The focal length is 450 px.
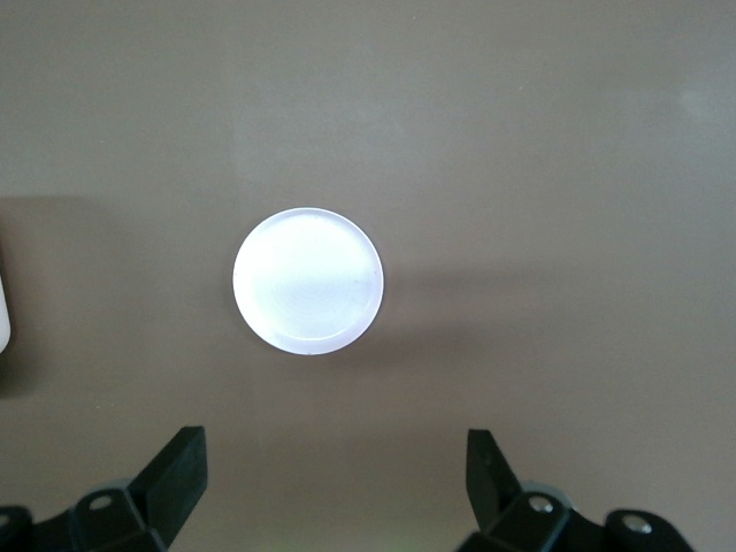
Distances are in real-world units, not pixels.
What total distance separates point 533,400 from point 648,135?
36.7 cm

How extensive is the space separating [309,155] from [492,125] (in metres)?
0.224

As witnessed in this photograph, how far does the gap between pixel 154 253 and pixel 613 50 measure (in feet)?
2.004

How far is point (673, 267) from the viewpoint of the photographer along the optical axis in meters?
0.571

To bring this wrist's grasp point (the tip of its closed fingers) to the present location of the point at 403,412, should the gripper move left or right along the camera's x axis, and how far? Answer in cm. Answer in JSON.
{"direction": "right", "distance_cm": 5.4}

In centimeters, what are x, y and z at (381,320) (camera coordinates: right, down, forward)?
(1.3, 5.4, 57.7)

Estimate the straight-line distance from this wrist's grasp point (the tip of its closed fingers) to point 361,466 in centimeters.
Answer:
48.8

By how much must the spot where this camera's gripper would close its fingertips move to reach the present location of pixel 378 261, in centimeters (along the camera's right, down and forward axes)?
(2.1, -8.0, 38.7)

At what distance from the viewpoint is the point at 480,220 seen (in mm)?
557

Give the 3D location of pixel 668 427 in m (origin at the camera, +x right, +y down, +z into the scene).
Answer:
(0.411, 0.206, 0.608)

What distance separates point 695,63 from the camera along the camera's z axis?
0.528 m

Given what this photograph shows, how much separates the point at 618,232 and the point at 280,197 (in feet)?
1.406

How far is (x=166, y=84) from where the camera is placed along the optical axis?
52.2 cm

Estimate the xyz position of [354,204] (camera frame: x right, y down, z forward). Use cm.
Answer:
(-2.0, -9.1, 55.1)

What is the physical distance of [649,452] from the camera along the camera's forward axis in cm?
61.4

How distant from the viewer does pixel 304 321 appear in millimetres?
571

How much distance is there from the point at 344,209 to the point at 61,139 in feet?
1.149

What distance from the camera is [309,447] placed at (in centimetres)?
60.4

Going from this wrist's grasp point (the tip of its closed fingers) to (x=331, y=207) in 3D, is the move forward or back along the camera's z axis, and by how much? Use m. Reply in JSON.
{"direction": "forward", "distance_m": 0.387}

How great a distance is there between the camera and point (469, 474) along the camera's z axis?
14.5 centimetres

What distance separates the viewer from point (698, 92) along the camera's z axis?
1.752ft

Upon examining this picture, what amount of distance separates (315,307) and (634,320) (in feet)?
1.372

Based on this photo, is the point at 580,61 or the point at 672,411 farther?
the point at 672,411
